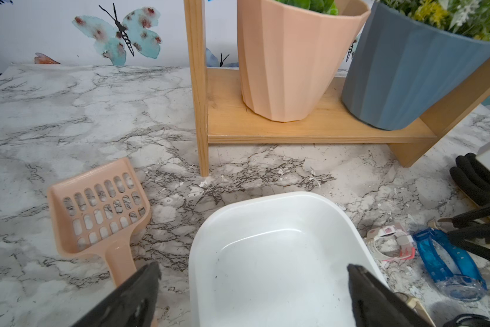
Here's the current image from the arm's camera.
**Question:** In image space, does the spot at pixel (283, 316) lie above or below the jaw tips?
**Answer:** Below.

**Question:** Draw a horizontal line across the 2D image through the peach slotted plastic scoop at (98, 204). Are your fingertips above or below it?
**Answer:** Below.

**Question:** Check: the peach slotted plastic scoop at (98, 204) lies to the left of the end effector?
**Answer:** Yes.

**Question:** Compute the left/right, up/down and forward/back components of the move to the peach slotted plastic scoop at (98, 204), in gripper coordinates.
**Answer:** Left 18.8 cm, down 6.5 cm and forward 13.2 cm.

